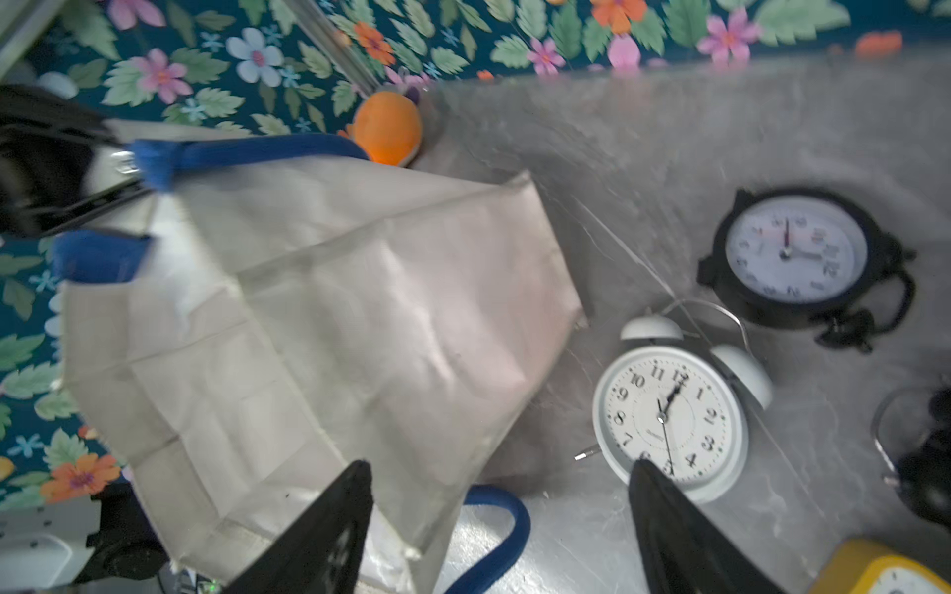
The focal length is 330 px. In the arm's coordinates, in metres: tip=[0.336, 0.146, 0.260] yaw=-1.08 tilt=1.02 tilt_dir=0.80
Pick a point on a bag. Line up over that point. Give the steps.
Bag: at (329, 320)
Spot straight below the gripper: (615, 478)
Gap right in the picture: about -0.091 m
Gap up in the picture: about 0.063 m
Picture right, in the arm's axes = (cos(yaw), sin(yaw)) = (cos(-1.08), sin(-1.08)) = (0.471, -0.882)
Picture up, in the arm's axes = (-sin(yaw), cos(yaw)) = (0.882, 0.471)
Move = gap right * picture right + gap up * picture up = -0.091 * (0.471, -0.882) + 0.063 * (0.882, 0.471) = (0.013, 0.110) m
New position = tip + move = (0.336, 0.146) + (0.013, 0.110) = (0.349, 0.256) m
Distance to move = sqrt(0.013^2 + 0.110^2) = 0.111 m
Lined up to begin with (within 0.02 m)? 0.111 >= 0.02, so no
